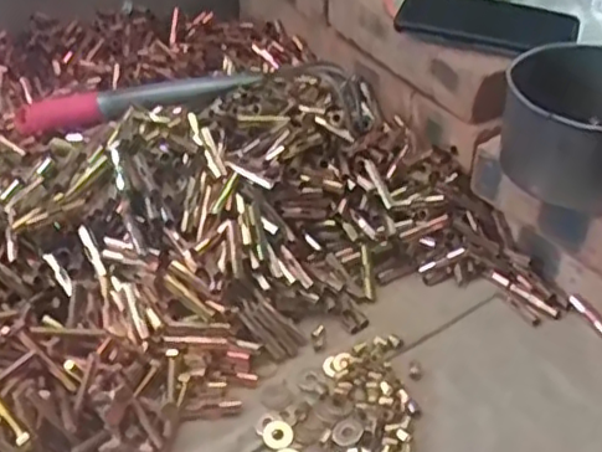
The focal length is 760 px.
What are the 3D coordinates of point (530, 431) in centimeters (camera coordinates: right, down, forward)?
(16.7, 15.0, 54.6)

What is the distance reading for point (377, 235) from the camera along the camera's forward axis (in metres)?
0.653

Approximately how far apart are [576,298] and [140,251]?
1.171 ft

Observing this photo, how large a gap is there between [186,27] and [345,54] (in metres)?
0.199

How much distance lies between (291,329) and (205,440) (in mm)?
109

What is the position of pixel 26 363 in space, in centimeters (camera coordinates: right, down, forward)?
(-19.0, 9.5, 53.3)

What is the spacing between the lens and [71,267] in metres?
0.590

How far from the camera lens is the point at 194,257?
0.583 metres

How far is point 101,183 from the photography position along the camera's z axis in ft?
2.024

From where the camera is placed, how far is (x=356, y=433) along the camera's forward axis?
20.75 inches

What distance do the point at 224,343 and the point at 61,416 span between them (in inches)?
4.97

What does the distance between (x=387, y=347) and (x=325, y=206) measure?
13.6 cm

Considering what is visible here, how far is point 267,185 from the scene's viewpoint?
24.35 inches

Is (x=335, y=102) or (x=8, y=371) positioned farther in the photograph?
(x=335, y=102)

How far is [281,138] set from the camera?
2.112 ft

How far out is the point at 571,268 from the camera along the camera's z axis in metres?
0.623

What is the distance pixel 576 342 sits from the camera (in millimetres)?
610

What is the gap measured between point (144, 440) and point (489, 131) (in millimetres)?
376

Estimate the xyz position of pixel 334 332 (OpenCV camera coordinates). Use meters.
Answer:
(0.027, 0.086, 0.613)

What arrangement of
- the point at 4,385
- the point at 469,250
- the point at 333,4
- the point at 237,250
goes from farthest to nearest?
the point at 333,4 → the point at 469,250 → the point at 237,250 → the point at 4,385

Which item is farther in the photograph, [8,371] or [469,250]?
[469,250]

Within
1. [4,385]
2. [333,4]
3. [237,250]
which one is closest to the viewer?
[4,385]

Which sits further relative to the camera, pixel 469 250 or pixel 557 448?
pixel 469 250
